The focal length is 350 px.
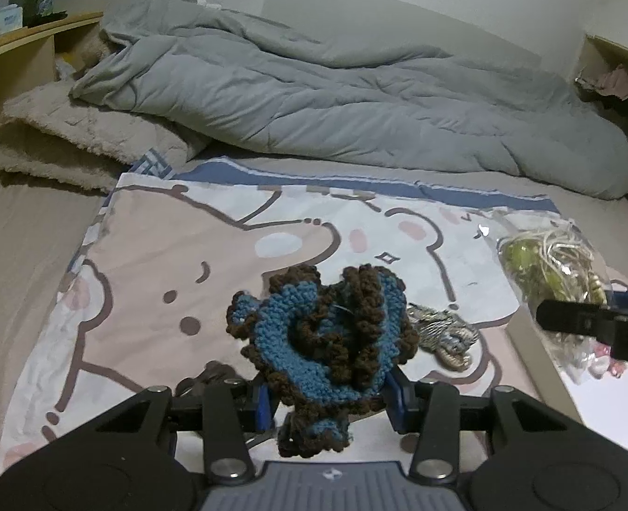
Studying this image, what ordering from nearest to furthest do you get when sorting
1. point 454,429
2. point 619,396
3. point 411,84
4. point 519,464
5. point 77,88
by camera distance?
point 519,464
point 454,429
point 619,396
point 77,88
point 411,84

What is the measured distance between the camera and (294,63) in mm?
811

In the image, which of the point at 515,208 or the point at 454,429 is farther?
the point at 515,208

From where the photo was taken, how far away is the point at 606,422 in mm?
296

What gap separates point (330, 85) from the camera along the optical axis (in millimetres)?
807

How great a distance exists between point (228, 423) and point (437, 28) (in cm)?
140.8

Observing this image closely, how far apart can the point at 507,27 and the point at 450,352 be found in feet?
4.676

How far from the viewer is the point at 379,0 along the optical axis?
97.2 cm

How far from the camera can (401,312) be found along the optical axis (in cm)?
12.8

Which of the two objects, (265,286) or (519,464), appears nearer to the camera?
(519,464)

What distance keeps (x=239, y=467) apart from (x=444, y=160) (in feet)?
2.813

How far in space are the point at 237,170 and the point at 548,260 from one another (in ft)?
1.722

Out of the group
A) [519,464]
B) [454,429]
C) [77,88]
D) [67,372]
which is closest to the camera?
[519,464]

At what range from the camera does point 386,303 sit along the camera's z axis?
12.6 centimetres

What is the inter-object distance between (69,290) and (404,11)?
1.288m

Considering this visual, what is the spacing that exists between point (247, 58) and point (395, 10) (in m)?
0.654

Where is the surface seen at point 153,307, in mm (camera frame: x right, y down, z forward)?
(-189, 58, 374)

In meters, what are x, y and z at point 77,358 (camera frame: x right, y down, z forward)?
(-0.251, 0.101, 0.293)

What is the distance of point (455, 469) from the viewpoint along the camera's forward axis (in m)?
0.056

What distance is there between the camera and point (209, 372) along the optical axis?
28.5 centimetres

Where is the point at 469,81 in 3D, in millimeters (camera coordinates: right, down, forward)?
(503, -592, 973)

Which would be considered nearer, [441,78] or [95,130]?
[95,130]

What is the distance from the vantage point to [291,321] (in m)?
0.125
